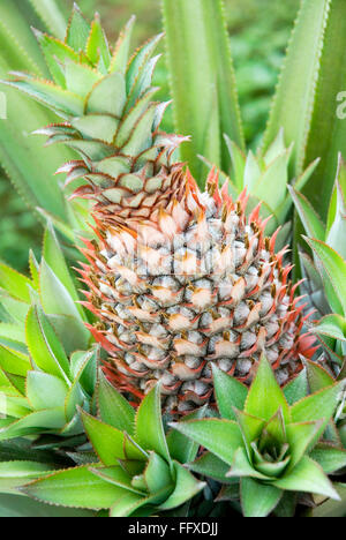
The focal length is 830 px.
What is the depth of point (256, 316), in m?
0.516
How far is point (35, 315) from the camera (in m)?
0.514
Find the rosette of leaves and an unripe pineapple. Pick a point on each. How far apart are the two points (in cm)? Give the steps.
Rosette of leaves: at (125, 463), depth ≈ 47.9 cm
Unripe pineapple: at (163, 233), depth ≈ 49.7 cm
Offset in the image plane ≈ 13.5 cm
Depth offset = 49.7 − 47.9 = 1.8 cm
Total distance = √(offset in the image plane² + depth offset²) = √(13.5² + 1.8²) = 13.6 cm
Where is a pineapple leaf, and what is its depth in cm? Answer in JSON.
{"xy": [74, 489], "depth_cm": 47.3}
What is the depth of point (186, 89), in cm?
65.6
